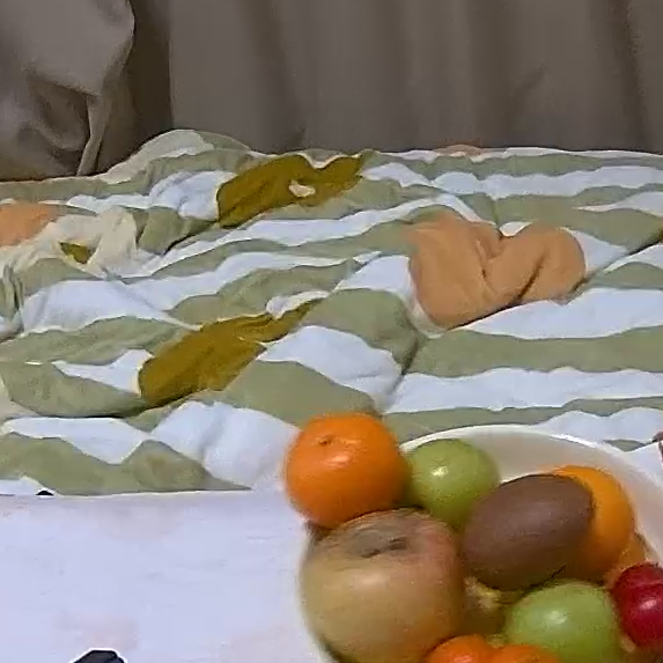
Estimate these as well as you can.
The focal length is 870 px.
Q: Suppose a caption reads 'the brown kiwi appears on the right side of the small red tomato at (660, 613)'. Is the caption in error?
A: Yes.
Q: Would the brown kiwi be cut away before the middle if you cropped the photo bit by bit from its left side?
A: No.
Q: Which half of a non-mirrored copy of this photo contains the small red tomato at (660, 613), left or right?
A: Right.
